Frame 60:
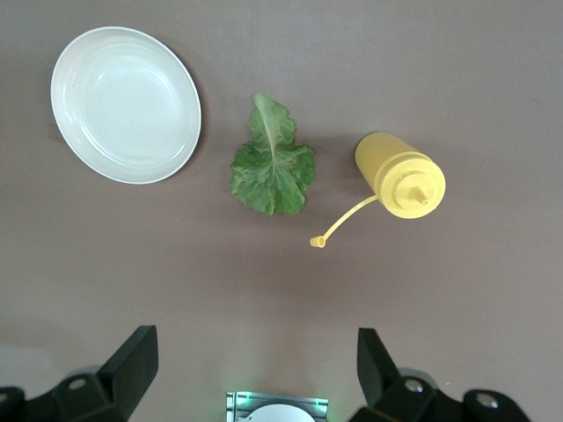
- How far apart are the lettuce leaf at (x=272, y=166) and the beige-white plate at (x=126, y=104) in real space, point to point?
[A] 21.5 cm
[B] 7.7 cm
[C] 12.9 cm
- A
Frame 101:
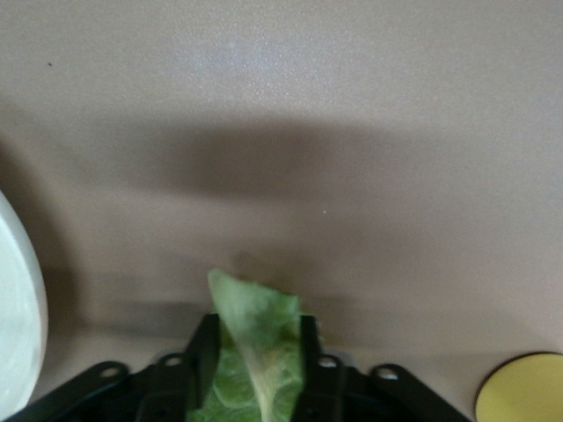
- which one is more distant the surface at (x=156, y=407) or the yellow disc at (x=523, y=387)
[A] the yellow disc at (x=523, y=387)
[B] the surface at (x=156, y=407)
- A
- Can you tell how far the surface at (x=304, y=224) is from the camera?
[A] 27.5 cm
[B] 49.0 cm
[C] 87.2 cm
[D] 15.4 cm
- D
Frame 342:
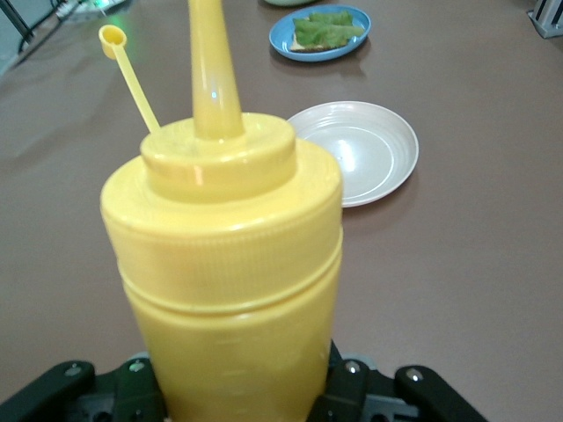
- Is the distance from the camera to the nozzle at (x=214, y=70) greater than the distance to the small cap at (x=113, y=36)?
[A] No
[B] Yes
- A
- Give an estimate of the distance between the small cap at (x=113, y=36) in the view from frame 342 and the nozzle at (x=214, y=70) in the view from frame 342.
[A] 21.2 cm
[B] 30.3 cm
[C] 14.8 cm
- A
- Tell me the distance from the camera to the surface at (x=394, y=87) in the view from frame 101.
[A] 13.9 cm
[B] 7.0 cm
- A
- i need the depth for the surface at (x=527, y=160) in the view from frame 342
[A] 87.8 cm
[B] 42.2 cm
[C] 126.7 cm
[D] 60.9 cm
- B
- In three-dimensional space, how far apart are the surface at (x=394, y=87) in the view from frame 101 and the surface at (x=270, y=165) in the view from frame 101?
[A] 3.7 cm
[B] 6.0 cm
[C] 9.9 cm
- B
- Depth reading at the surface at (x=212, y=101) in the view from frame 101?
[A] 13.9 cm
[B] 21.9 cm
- A
